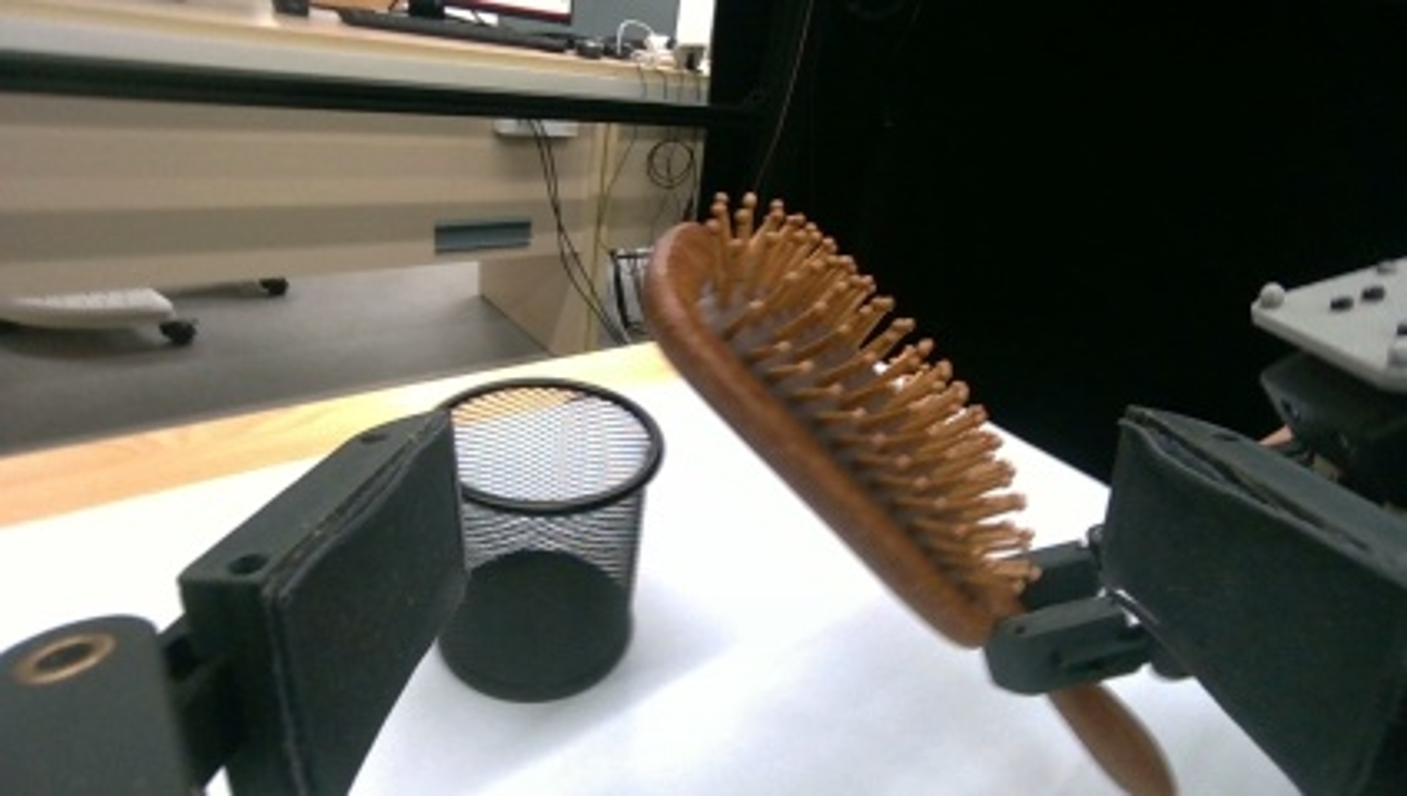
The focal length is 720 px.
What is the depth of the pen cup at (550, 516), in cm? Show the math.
True span ≈ 12.7 cm
Opposite edges: (548, 698), (553, 380)
Apparent span = √((553 − 548)² + (698 − 380)²) = 318 px
Depth = focal length × true span / apparent span = 720 × 12.7 / 318 = 28.8 cm
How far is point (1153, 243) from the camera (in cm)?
110.0
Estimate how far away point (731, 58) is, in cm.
134.8
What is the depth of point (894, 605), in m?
0.36
